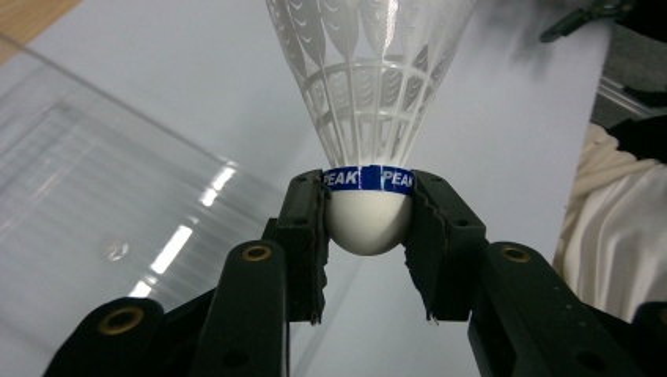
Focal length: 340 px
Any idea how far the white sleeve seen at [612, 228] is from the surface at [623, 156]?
14.9 cm.
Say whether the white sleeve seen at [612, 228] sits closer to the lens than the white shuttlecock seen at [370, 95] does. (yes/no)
No.
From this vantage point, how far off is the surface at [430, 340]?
25.9 cm.
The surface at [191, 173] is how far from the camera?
27.9 cm.
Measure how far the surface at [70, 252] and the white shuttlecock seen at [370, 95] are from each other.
26.5 cm.
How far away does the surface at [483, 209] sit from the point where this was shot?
30.5 cm.
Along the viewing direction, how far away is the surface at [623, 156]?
43.1 cm.
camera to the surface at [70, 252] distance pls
24.4 cm.
